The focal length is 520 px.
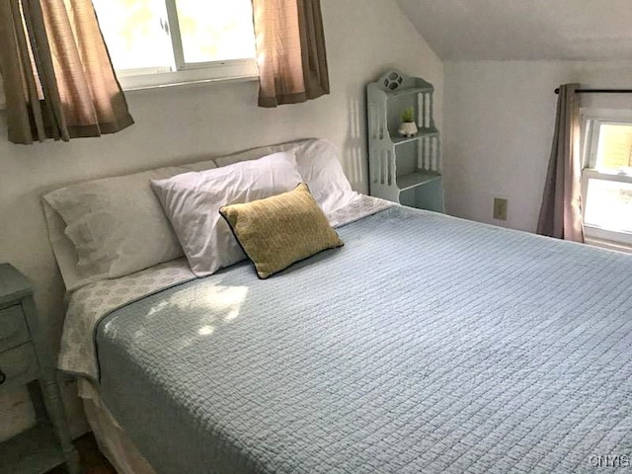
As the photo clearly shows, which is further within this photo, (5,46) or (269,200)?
(269,200)

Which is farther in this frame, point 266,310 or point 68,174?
point 68,174

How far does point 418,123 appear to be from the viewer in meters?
3.08

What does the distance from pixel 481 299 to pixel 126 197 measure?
128cm

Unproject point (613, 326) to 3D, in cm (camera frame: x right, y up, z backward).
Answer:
(80, -24, -140)

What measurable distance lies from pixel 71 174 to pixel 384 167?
5.24ft

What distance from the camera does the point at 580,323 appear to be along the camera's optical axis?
1.43m

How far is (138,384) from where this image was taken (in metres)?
1.42

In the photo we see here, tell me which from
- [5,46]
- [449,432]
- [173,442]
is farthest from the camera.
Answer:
[5,46]

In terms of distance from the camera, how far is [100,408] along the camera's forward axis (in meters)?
1.82

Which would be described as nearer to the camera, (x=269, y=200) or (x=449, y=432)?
(x=449, y=432)

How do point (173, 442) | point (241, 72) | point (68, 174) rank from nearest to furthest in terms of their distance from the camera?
point (173, 442) < point (68, 174) < point (241, 72)

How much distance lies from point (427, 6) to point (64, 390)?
251 centimetres

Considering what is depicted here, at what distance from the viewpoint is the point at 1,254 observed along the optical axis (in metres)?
1.82

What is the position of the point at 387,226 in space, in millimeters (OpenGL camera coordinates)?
(309, 45, -2262)

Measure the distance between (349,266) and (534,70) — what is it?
1695 millimetres

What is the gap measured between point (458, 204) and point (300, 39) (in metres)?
1.61

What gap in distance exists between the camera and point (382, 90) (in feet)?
9.12

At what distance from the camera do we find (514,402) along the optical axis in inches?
45.0

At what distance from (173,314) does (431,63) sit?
2.29 metres

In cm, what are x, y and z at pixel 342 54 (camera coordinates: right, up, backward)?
(13, 93, -267)

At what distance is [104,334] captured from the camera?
5.22 ft

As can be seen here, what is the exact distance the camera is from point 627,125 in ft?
8.47
